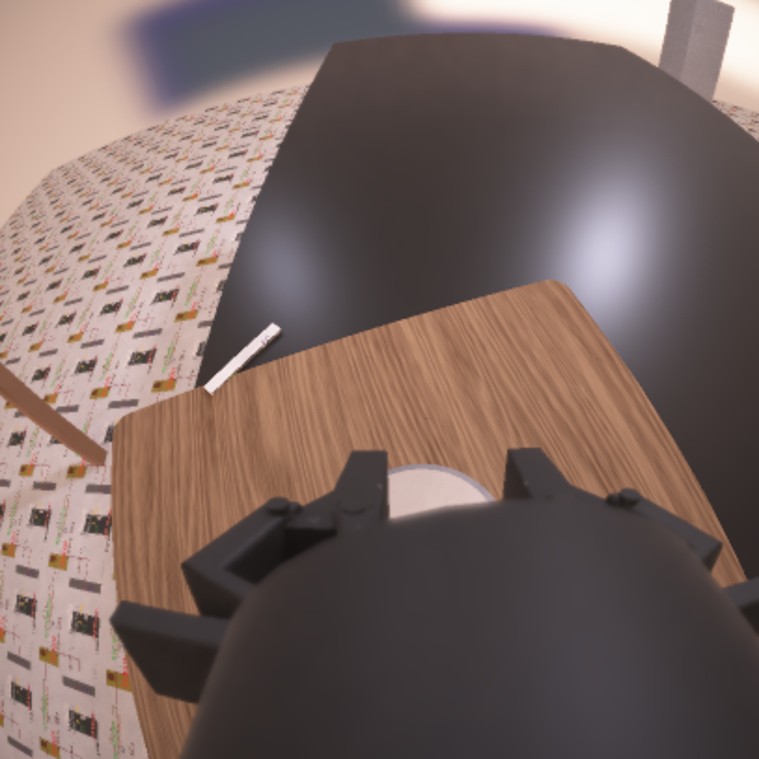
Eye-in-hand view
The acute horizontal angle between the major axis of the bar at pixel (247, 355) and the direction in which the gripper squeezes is 51 degrees.
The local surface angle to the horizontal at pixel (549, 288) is 1 degree.
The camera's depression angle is 55 degrees.
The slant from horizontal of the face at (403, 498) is 0 degrees.
